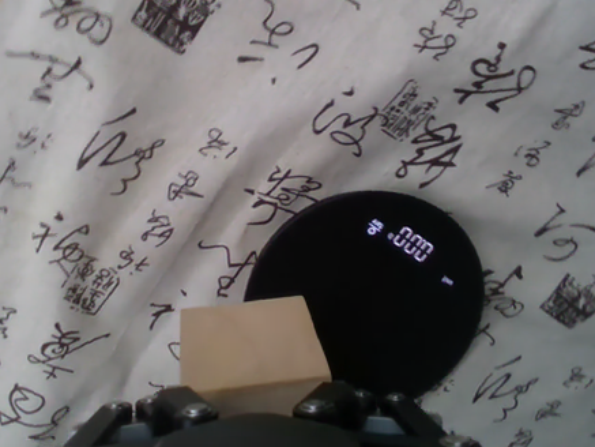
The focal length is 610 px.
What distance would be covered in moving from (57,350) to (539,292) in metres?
0.295

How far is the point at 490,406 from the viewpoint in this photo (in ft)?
1.400

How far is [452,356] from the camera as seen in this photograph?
15.10 inches

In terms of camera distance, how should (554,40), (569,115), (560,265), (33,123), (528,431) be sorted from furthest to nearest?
(528,431), (560,265), (569,115), (554,40), (33,123)

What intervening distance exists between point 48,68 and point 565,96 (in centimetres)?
27.8

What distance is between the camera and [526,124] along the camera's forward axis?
1.173 ft

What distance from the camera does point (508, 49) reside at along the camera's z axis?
1.090 ft

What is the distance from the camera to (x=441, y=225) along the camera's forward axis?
352 mm

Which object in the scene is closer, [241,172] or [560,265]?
[241,172]

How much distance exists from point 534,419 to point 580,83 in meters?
0.230

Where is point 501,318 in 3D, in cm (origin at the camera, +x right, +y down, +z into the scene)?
(13.1, 6.1, 40.3)

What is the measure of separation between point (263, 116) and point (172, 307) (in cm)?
12.5

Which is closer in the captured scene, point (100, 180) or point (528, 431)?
point (100, 180)

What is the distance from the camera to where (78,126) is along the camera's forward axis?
31.5 centimetres

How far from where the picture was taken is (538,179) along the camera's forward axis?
0.374m

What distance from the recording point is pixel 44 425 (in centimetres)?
35.8

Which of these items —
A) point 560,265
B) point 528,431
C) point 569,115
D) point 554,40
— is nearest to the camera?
point 554,40

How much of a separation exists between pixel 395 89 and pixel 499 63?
5.7 cm

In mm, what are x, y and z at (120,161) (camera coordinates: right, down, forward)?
(-94, -33, 323)

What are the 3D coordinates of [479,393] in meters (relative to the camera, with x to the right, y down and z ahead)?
(0.122, 0.114, 0.421)

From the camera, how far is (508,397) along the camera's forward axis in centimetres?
42.7

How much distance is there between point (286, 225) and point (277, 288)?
3.7 cm

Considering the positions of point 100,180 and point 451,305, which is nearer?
point 100,180
